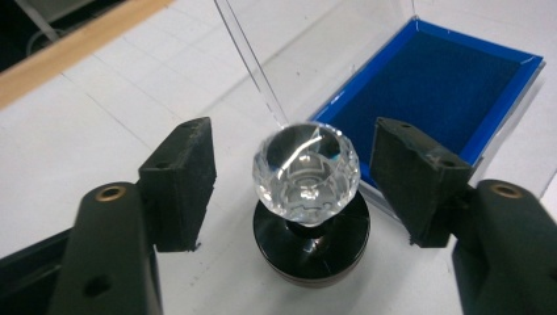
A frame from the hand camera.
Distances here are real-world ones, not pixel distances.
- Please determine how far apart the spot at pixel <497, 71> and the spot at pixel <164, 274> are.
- 22.3 cm
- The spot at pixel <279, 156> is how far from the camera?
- 8.9 cm
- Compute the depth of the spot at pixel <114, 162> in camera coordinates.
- 18.9 cm
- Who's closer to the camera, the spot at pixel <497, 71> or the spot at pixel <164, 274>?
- The spot at pixel <164, 274>
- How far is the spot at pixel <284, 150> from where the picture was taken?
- 8.7 cm
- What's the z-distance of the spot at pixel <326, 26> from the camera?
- 24.2 cm
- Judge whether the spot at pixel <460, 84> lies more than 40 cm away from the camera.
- No
